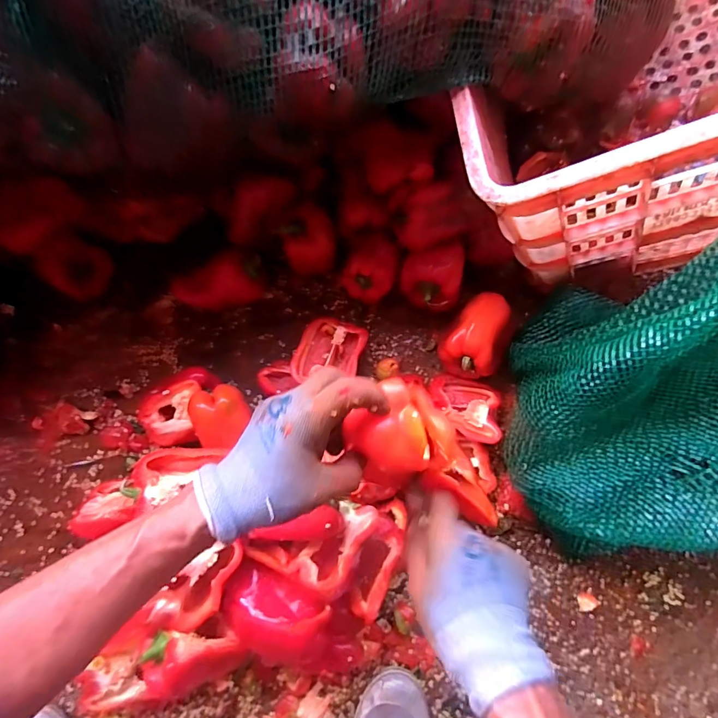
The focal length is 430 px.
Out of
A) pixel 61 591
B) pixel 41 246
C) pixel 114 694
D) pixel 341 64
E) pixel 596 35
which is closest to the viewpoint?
pixel 61 591

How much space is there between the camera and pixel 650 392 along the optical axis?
43.9 cm

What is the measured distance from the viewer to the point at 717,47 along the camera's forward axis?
20.94 inches

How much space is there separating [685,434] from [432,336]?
0.982 feet

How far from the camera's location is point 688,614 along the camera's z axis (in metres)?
0.516

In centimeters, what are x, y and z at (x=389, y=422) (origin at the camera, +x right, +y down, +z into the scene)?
(2.2, 4.5, 31.2)

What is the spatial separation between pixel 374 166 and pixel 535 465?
1.312 feet

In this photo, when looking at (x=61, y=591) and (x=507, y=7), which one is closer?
(x=61, y=591)

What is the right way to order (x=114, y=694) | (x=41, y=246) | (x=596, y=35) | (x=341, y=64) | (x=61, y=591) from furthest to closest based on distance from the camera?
(x=41, y=246) > (x=114, y=694) > (x=596, y=35) > (x=341, y=64) > (x=61, y=591)

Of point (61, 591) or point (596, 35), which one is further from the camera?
point (596, 35)

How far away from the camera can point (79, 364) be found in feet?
1.916

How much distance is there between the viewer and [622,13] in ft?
1.286

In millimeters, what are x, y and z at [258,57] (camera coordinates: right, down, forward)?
(-78, -235, 337)

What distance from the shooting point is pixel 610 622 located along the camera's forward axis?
0.518 meters

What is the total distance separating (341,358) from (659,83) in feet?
1.776

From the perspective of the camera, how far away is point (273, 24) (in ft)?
1.080

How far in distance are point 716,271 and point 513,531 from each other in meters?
0.353

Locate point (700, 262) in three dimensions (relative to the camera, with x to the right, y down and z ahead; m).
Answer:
(0.302, -0.085, 0.381)

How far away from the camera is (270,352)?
592 mm

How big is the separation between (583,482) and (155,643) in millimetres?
463

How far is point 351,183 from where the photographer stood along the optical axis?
0.555 m

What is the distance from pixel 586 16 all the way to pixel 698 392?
0.366m

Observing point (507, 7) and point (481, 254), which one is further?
point (481, 254)
